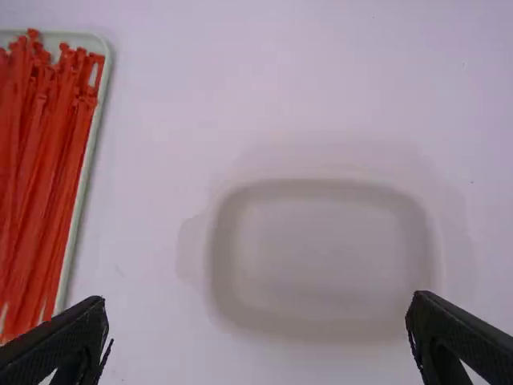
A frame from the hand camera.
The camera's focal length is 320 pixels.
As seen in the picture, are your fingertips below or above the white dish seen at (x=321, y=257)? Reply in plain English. In the picture, the fingertips are below the white dish seen at (x=321, y=257).
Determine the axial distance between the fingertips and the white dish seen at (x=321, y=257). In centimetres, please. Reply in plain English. To be level with the white dish seen at (x=321, y=257), the gripper must still advance 16.9 centimeters.
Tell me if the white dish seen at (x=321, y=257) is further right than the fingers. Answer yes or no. Yes.
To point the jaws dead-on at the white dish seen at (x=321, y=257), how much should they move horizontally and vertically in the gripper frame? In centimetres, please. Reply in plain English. The sideways and vertical offset from the gripper's axis to the white dish seen at (x=321, y=257) is 5.8 centimeters right and 10.6 centimeters down.
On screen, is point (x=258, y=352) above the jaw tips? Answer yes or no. No.
